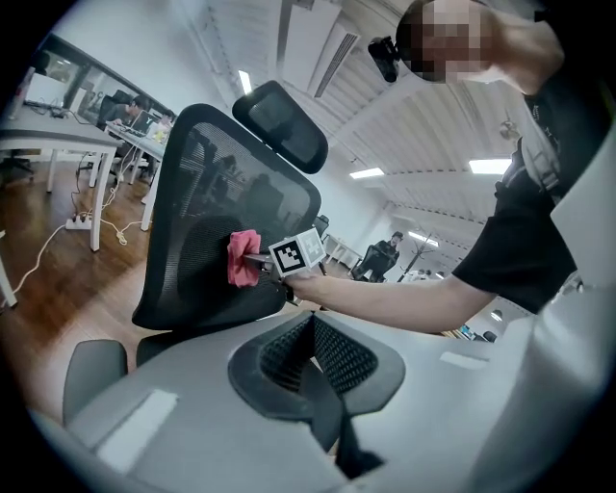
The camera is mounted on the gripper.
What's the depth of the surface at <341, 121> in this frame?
92.7 in
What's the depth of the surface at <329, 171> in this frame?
145.6 in
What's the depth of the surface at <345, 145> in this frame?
120.9 in
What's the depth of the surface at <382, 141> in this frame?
85.5 in
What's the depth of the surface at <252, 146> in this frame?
12.2 in
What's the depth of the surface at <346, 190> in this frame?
153.1 in
